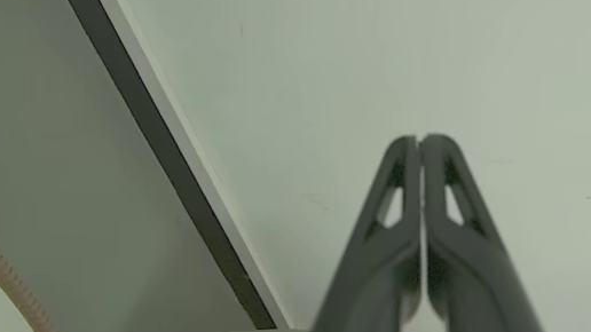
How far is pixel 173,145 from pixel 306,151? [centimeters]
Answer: In the real scene, pixel 173,145 and pixel 306,151 are separated by 19.3 cm, point to point.
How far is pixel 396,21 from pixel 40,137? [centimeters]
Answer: In the real scene, pixel 396,21 and pixel 40,137 are separated by 43.1 cm, point to point.
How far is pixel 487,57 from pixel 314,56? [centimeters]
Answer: In the real scene, pixel 487,57 and pixel 314,56 are separated by 21.6 cm, point to point.
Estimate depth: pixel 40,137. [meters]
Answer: The camera is separated from pixel 40,137 by 0.700 m.
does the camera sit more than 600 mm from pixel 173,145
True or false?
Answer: True.
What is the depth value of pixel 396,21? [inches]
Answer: From the lens, pixel 396,21 is about 25.5 in away.
